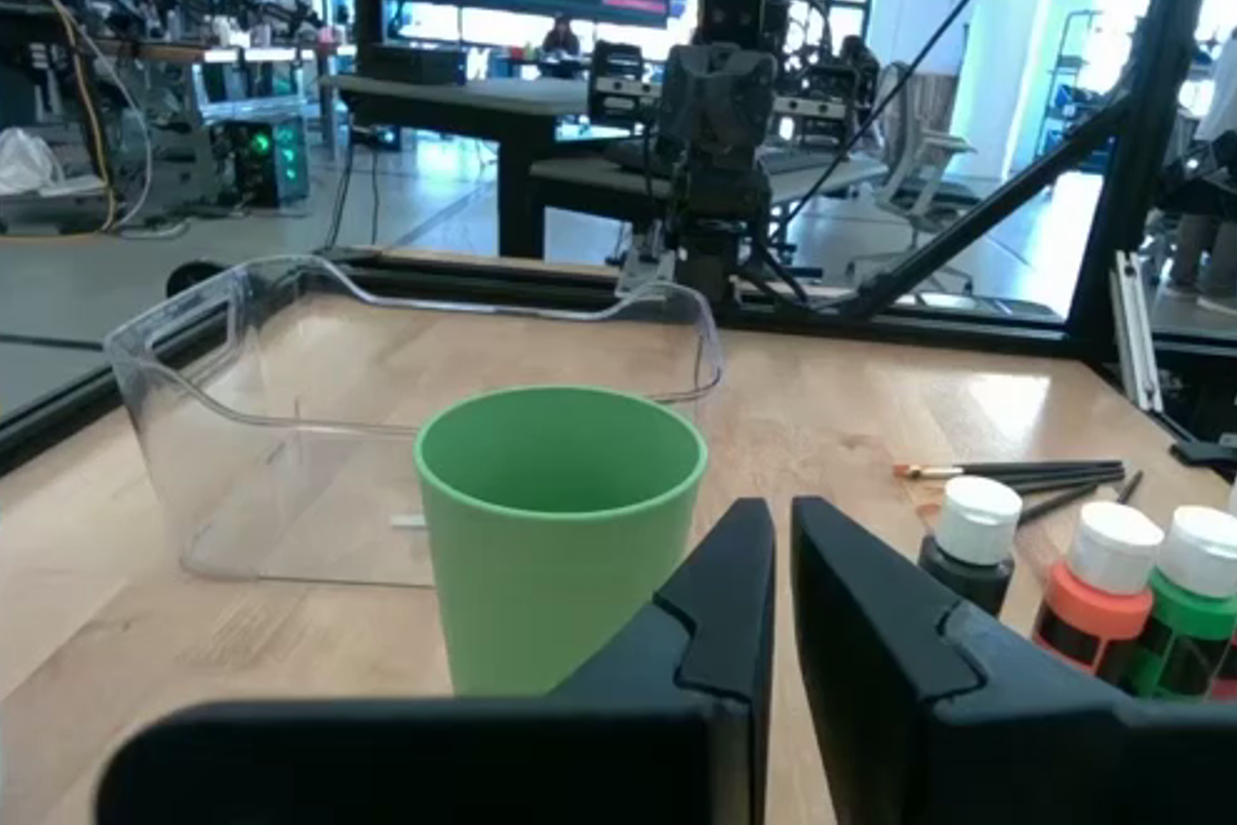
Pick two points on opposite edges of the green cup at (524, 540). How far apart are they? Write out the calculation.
True size ≈ 7.4 cm
Endpoints: (430, 556), (691, 513)
Size in pixels = √((691 − 430)² + (556 − 513)²) = 265 px
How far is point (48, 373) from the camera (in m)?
2.386
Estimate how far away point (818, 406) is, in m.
0.604
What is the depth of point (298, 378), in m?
0.565
